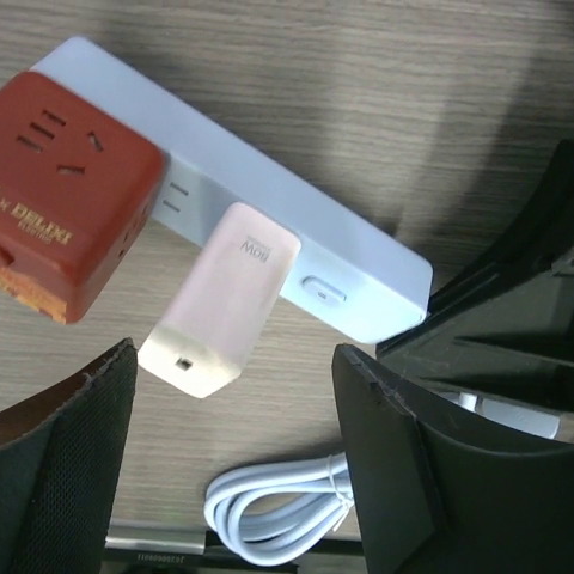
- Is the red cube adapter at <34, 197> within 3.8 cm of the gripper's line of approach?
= no
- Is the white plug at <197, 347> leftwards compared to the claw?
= yes
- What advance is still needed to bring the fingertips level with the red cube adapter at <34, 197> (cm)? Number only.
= 2.4
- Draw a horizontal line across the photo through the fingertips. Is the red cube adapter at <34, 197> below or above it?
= above
